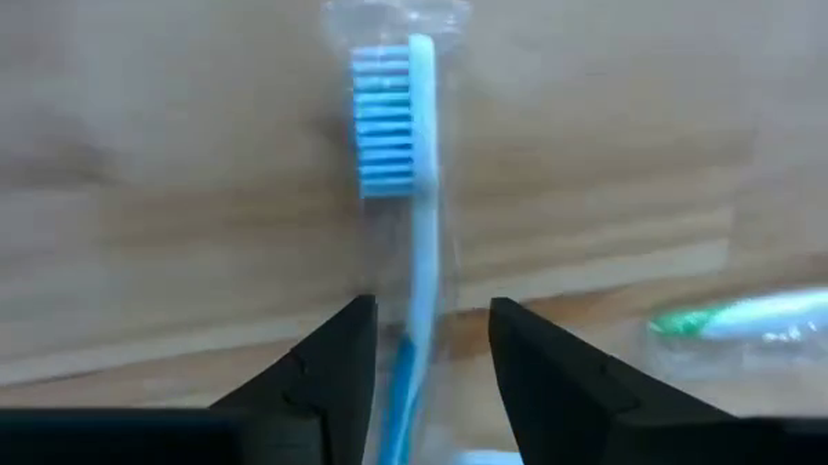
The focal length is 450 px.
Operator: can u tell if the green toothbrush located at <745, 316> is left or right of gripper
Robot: Right.
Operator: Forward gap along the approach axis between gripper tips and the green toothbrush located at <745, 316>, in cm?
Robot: 2.0 cm.
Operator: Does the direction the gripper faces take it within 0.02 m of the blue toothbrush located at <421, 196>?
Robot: No.
